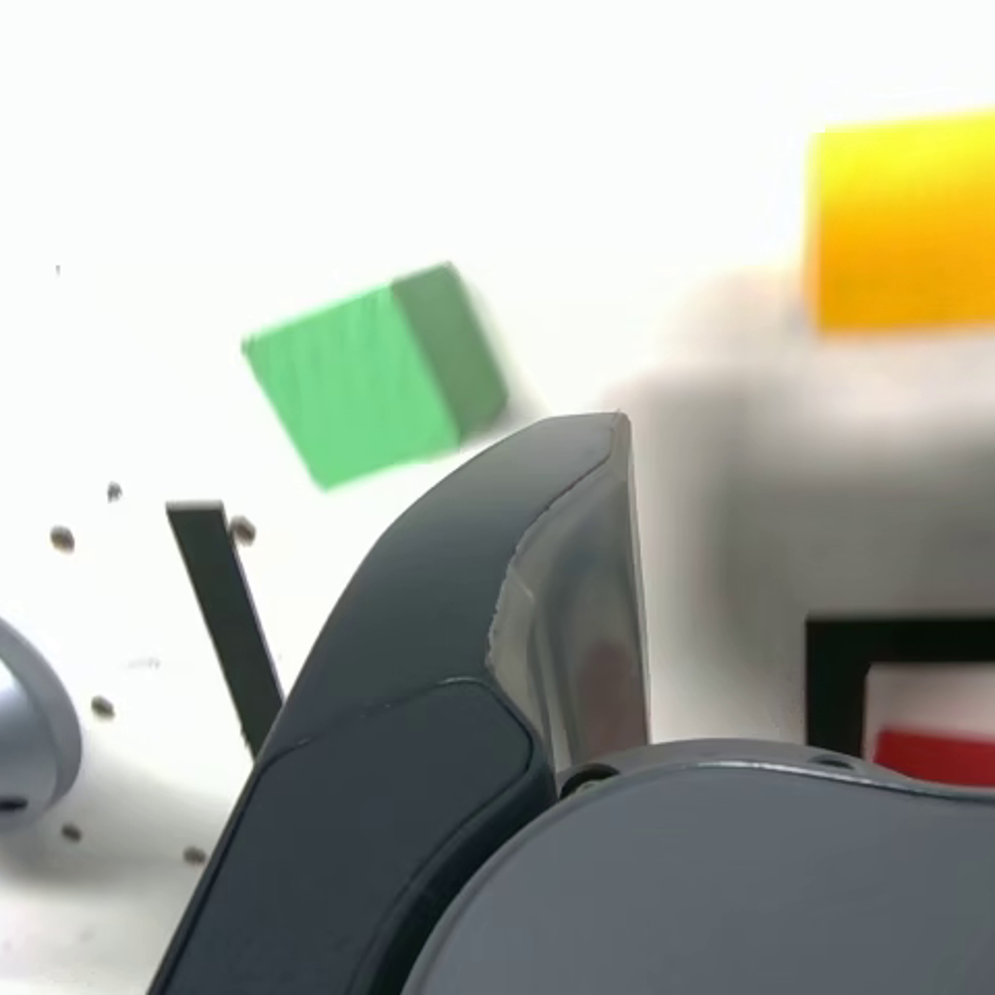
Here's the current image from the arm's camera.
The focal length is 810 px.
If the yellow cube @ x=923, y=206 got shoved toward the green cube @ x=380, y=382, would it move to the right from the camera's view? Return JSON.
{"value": "no"}
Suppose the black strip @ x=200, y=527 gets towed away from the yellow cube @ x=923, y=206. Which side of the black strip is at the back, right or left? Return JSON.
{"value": "right"}
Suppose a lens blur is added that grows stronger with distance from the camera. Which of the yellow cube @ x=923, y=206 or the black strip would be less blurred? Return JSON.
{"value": "the yellow cube"}
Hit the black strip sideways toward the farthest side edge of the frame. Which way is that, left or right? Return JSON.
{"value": "right"}
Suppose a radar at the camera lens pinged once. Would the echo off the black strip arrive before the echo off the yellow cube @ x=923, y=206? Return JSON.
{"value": "no"}
